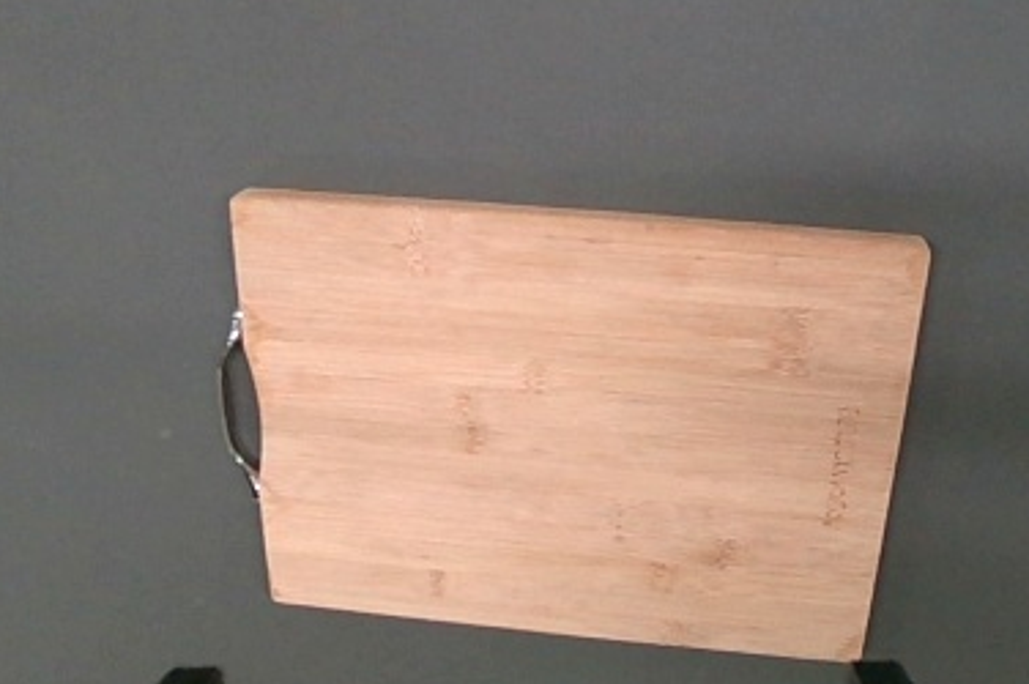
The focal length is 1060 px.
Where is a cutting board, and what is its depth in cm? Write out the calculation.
Pixel: (565, 422)
Opposite edges: (259, 400), (895, 450)
Span in pixels = √((895 − 259)² + (450 − 400)²) = 638 px
Actual span ≈ 32.3 cm
Distance = focal length × actual span ÷ span in pixels = 1060 × 32.3 ÷ 638 = 53.7 cm
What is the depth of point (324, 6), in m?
0.480
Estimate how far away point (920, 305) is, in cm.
49.1
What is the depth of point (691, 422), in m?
0.526
